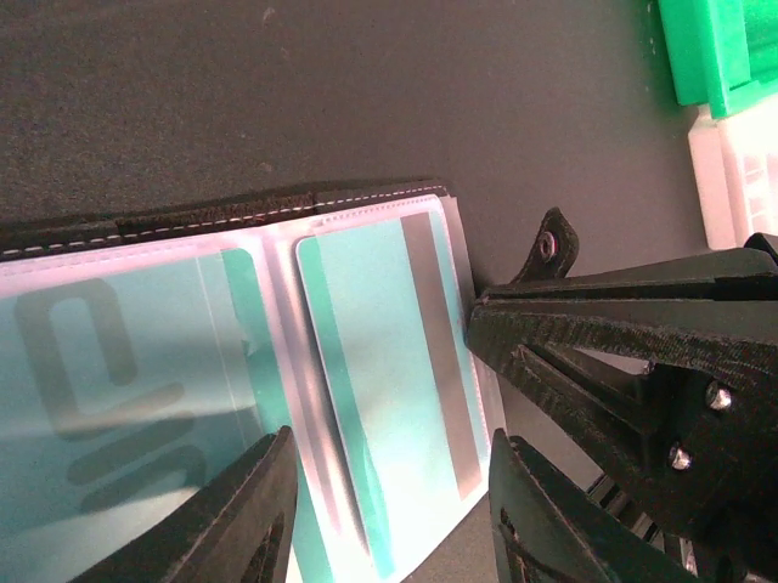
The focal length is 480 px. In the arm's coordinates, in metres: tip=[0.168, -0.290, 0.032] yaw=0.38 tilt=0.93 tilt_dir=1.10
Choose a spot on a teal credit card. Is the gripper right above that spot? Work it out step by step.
Teal credit card: pixel (382, 292)
Going straight down, the gripper lands at: (337, 446)
Gap right in the picture ≈ 0.012 m
Gap up in the picture ≈ 0.036 m
Picture right, in the arm's axes = (cos(yaw), sin(yaw)) = (cos(0.38), sin(0.38)) = (0.929, 0.371)
Picture up, in the arm's axes = (-sin(yaw), cos(yaw)) = (-0.371, 0.929)
Move = gap right * picture right + gap up * picture up = 0.012 * (0.929, 0.371) + 0.036 * (-0.371, 0.929) = (-0.002, 0.038) m
Target = tip + move = (0.168, -0.290) + (-0.002, 0.038) = (0.166, -0.252) m
Distance to move = sqrt((-0.002)^2 + 0.038^2) = 0.038 m
Lined up (within 0.02 m)? 0.038 >= 0.02, so no
